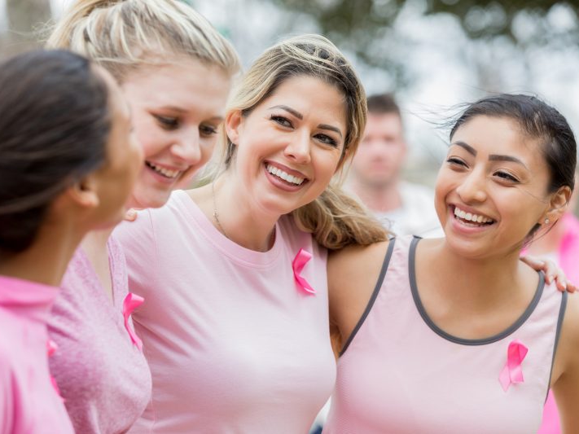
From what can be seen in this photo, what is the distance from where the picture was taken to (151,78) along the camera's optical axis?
1851mm

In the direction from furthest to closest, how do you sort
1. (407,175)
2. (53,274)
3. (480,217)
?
(407,175)
(480,217)
(53,274)

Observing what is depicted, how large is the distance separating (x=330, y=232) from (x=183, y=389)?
2.57ft

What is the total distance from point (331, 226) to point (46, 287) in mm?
1362

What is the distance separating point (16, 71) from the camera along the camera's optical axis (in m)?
1.33

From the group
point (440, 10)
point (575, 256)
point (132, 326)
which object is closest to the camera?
point (132, 326)

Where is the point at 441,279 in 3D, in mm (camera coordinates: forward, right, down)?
(2555, 509, 210)

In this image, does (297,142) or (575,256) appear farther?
(575,256)

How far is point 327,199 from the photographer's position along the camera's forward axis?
2696 millimetres

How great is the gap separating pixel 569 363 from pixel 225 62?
1529 mm

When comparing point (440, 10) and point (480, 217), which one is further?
point (440, 10)

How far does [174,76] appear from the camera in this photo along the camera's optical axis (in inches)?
73.4

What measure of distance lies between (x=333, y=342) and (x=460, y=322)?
0.45 m

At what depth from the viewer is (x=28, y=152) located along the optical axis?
129 centimetres

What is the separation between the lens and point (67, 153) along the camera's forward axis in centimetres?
133

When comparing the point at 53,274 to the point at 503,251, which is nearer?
the point at 53,274

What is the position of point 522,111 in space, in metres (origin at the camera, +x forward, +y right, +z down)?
(2.41, 0.73, -0.33)

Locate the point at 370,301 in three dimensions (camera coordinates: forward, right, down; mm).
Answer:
(2567, 271, 285)

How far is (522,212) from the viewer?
7.80 ft

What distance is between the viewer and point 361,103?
2.50 m

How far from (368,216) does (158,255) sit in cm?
84

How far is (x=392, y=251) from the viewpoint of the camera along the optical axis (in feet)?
8.75

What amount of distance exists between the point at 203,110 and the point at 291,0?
9497 mm
